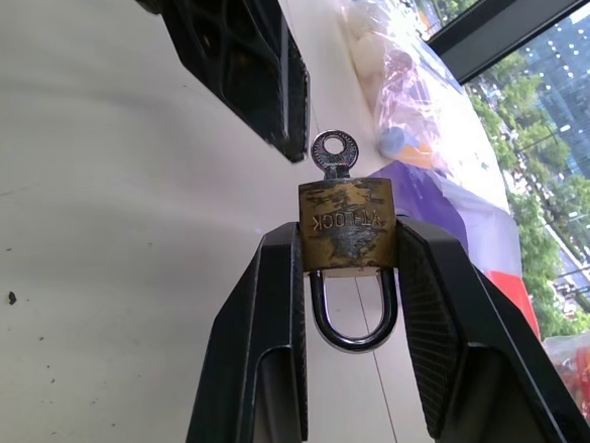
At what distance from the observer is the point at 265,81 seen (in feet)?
0.317

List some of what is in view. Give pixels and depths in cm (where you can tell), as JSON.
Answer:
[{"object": "silver shackle", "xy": [352, 321]}, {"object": "brass padlock", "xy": [347, 224], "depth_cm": 9.5}]

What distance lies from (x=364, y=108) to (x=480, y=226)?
0.220 meters

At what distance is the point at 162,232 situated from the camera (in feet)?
0.679

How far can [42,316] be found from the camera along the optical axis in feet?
0.500

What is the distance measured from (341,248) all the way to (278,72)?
0.149 feet

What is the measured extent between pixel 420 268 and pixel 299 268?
0.95 inches

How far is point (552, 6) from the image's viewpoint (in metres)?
0.795

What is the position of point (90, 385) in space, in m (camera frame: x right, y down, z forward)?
(-0.079, 0.063, 0.152)

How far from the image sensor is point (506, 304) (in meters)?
0.065

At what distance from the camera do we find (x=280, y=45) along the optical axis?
0.095 meters

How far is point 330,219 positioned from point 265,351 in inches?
1.69

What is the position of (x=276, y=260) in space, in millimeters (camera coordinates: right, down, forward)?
(-3, 8, 77)

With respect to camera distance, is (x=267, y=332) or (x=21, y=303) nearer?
(x=267, y=332)

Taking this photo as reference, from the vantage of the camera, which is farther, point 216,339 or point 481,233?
point 481,233

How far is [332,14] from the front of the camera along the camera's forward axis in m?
0.533

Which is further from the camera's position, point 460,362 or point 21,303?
point 21,303

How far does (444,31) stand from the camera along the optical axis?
0.899m
